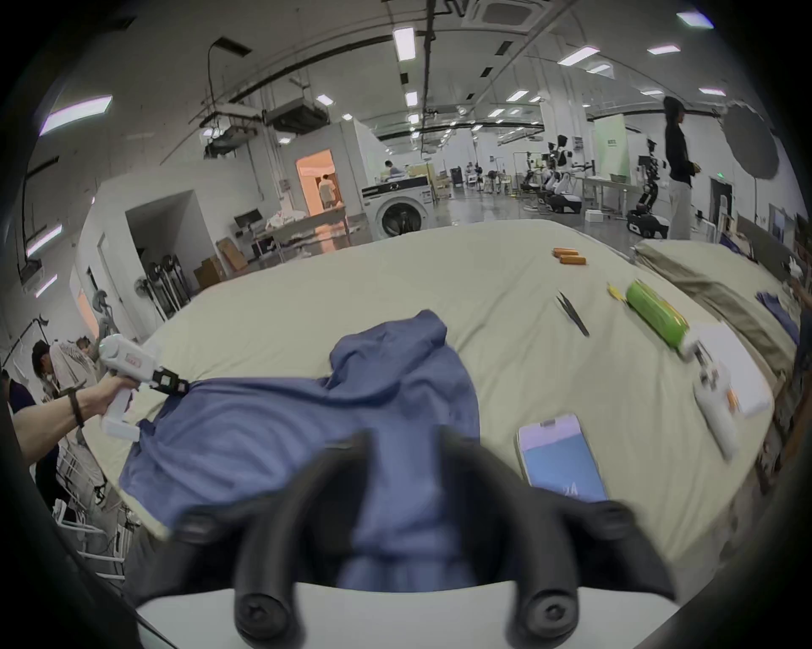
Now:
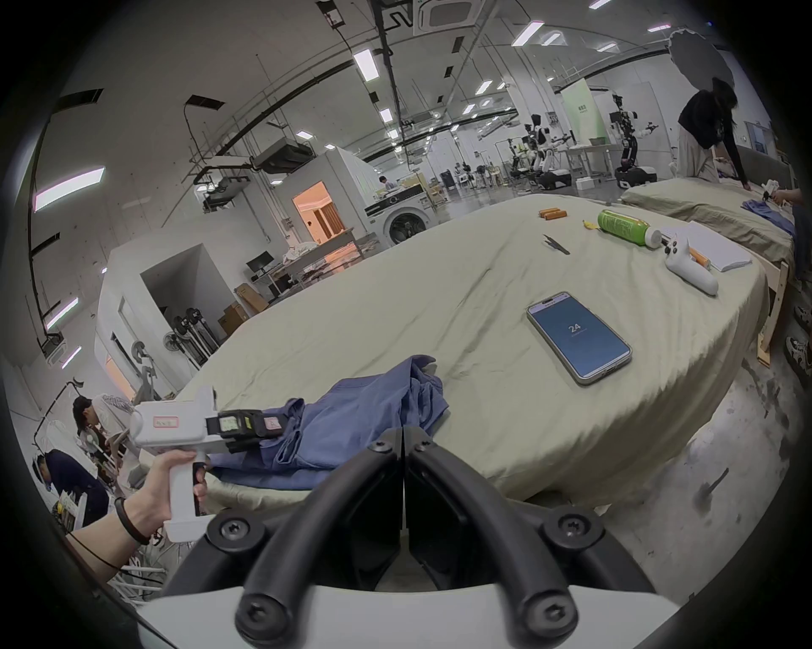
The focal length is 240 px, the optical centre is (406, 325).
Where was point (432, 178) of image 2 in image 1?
[441, 171]
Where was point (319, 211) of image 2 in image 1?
[320, 178]
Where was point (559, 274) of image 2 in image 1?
[571, 373]
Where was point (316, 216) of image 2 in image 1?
[315, 183]
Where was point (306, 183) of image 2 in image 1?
[313, 148]
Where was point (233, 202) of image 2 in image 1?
[235, 152]
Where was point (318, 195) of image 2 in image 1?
[322, 162]
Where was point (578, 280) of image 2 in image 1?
[594, 393]
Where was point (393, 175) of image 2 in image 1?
[402, 160]
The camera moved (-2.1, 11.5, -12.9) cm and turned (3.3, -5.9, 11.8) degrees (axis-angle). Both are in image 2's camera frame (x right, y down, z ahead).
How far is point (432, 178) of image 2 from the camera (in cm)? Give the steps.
Match in image 1: (441, 171)
Lens distortion: too large to triangulate
Depth ~ 719.5 cm
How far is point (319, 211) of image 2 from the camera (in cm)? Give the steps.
Match in image 1: (320, 178)
Lens distortion: too large to triangulate
Depth ~ 657.6 cm
